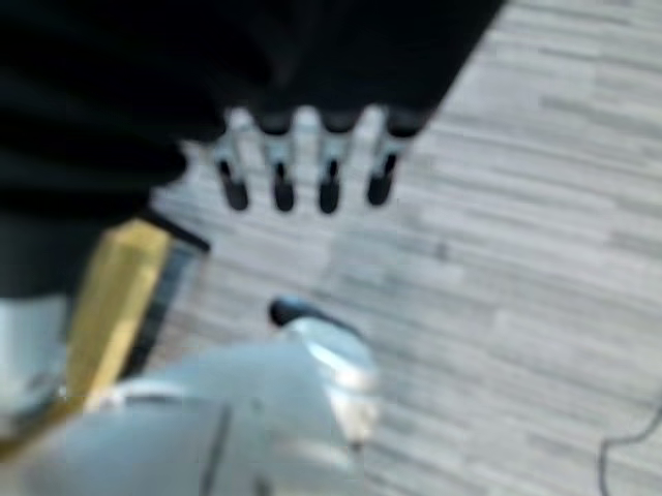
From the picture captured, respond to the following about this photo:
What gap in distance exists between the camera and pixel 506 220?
62.0cm

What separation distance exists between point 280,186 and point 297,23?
0.361 feet

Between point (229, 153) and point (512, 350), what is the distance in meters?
0.596

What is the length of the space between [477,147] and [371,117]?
0.225m

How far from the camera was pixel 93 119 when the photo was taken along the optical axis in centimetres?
6.8

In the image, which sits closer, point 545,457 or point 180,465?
point 180,465

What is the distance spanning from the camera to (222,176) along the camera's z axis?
0.171 m

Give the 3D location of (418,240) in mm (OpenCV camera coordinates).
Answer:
(200, -45, 635)

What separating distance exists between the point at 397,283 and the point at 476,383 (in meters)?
0.215

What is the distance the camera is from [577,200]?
1.994 ft

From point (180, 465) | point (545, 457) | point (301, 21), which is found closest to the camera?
point (301, 21)

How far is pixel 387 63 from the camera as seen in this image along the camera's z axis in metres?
0.076

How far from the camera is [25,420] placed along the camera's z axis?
17.2 centimetres

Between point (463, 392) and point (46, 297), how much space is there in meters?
0.607

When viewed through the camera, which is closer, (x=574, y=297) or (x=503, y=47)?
(x=574, y=297)

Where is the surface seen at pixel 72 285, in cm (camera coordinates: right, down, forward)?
(-8.9, 0.8, 12.1)

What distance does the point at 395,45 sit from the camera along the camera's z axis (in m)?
0.071

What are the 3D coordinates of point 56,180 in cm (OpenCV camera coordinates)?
(-6.0, -1.9, 7.6)

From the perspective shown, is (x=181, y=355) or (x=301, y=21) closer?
(x=301, y=21)

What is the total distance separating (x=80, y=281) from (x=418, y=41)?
13.5cm

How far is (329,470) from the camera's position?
108mm

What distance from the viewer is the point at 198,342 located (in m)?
0.654

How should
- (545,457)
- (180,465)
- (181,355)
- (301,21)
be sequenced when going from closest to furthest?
(301,21) < (180,465) < (545,457) < (181,355)
